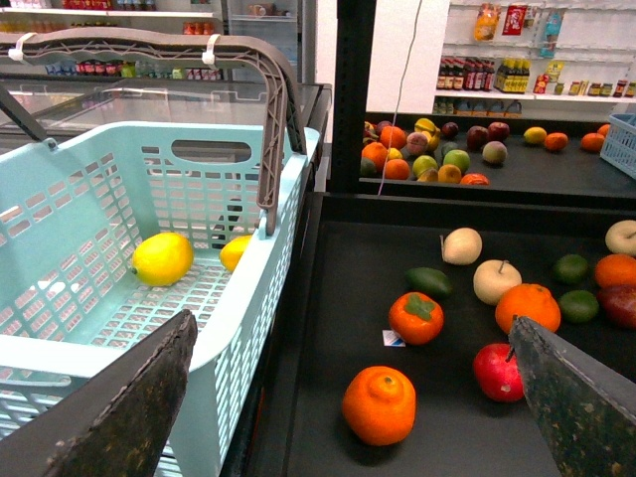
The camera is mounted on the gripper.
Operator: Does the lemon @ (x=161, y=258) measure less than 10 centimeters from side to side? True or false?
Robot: true
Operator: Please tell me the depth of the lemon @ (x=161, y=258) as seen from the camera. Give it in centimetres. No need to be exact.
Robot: about 49 centimeters
